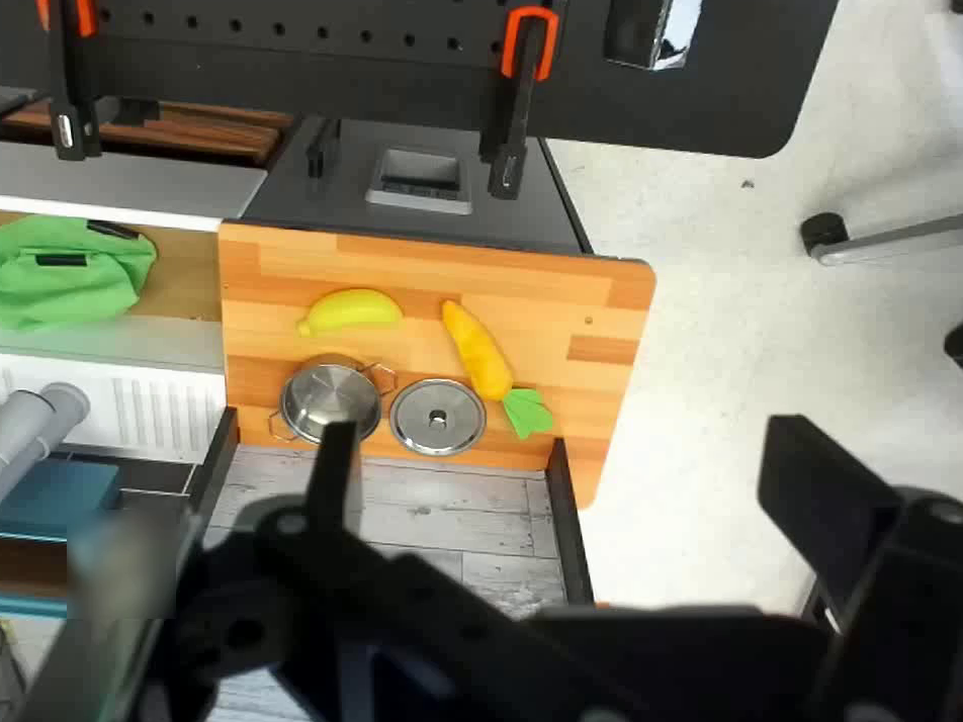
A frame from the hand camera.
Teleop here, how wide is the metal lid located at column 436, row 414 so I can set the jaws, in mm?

96 mm, roughly.

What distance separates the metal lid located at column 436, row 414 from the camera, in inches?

Close to 29.5 in.

